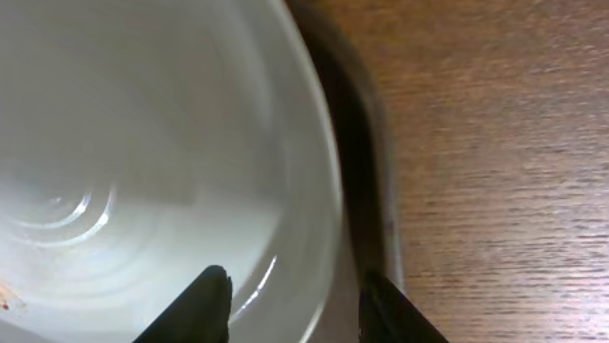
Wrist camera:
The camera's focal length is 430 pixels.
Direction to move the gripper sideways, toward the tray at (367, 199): right.
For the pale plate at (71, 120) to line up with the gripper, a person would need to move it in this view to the right.
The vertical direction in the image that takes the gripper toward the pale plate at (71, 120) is up.
